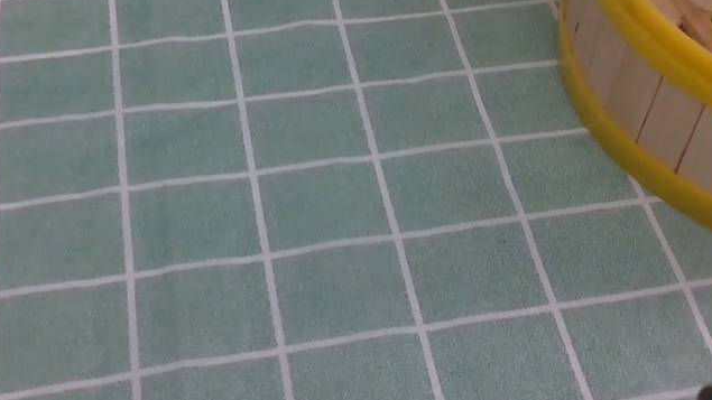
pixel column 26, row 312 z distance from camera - 13.7 inches.
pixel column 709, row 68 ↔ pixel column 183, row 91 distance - 8.1 inches.
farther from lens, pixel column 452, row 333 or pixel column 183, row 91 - Pixel column 183, row 91.
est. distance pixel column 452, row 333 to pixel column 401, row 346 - 0.7 inches.
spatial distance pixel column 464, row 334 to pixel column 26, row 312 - 5.9 inches.
